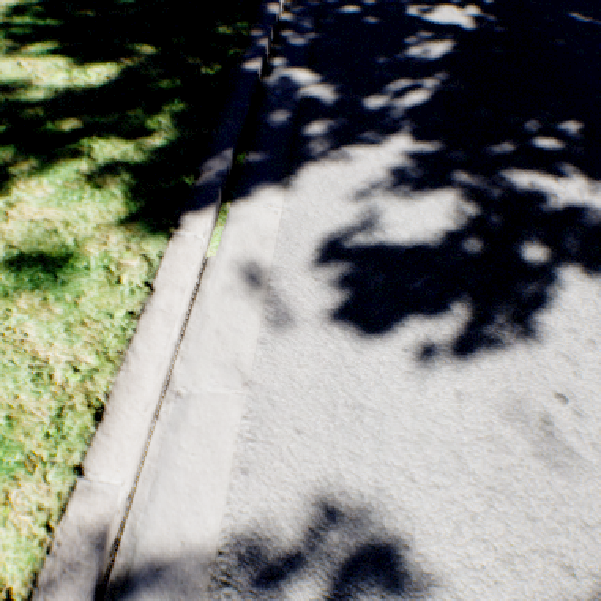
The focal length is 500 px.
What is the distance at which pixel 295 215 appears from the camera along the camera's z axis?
3.01 meters

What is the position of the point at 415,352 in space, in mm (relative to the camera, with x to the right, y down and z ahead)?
(541, 261, 2467)

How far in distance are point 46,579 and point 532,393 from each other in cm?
214

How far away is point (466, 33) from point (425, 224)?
313cm

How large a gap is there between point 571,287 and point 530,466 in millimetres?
1243

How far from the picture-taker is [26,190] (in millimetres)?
2578

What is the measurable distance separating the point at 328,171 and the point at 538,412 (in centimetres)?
190

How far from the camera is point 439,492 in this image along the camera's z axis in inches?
78.8

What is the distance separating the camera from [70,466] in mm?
1677

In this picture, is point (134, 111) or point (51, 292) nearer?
point (51, 292)

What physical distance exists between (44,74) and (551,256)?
341 cm

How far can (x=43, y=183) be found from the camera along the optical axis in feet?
8.64

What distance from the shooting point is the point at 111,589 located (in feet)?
5.09

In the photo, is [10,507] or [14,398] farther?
[14,398]

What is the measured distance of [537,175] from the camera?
12.2 ft

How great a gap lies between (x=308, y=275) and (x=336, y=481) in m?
1.13

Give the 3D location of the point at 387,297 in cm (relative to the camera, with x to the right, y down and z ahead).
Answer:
(44, 0, 269)

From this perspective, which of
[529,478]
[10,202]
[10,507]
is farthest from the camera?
[10,202]

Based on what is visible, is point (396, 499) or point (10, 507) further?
point (396, 499)

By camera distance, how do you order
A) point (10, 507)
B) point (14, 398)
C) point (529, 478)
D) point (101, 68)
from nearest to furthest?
point (10, 507), point (14, 398), point (529, 478), point (101, 68)

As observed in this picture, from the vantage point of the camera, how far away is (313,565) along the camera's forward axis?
173 centimetres

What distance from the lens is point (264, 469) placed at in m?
1.93

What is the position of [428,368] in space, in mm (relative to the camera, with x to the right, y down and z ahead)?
(589, 330, 2417)
